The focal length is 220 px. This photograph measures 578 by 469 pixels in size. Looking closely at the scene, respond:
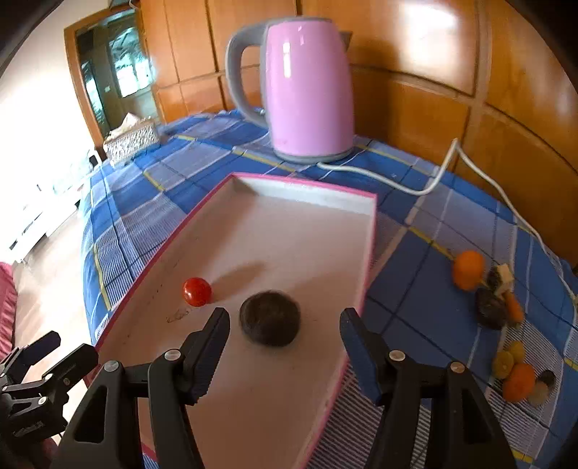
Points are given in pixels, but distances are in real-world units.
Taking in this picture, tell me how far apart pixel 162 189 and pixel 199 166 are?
3.32 inches

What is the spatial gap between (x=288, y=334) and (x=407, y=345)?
10.0 cm

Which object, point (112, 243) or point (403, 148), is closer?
point (112, 243)

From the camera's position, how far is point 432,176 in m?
0.295

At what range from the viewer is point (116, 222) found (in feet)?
0.962

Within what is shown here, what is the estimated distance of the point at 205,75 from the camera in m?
0.604

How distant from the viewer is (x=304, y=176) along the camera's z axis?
308 millimetres

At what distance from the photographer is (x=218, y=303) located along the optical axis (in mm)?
185

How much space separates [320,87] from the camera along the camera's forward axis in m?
0.242

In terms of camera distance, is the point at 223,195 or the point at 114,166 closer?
the point at 223,195

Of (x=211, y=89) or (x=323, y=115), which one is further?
(x=211, y=89)

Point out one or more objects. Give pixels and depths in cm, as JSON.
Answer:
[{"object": "pink-rimmed tray", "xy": [318, 191], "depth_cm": 24.7}, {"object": "dark round fruit", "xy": [270, 322], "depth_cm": 14.7}, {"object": "pink electric kettle", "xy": [309, 89], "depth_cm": 24.5}, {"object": "red tomato", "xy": [197, 291], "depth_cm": 17.2}]

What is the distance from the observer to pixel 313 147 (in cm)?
30.9

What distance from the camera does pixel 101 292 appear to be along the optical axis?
20.3cm

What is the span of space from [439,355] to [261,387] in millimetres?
149

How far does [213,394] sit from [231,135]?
20.27 inches

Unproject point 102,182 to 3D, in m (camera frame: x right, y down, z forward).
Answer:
(-0.511, -0.194, 0.445)

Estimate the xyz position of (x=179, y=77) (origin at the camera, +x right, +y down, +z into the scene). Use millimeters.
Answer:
(-491, -817, 713)
